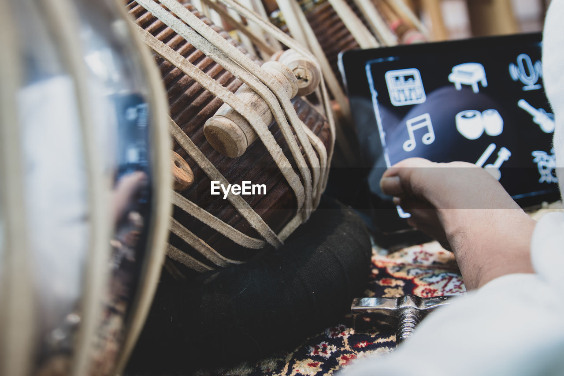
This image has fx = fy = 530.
1. Where along the depth axis is the silver metal tool at column 398, row 311, counting from the camera?
(1) 39.3 cm (2) 24.8 cm (3) 15.7 cm (4) 62.2 cm
(1) 39.3 cm
2. In this image, is the tablet device at column 454, row 113 narrower than 10 cm?
(1) No (2) Yes
(1) No
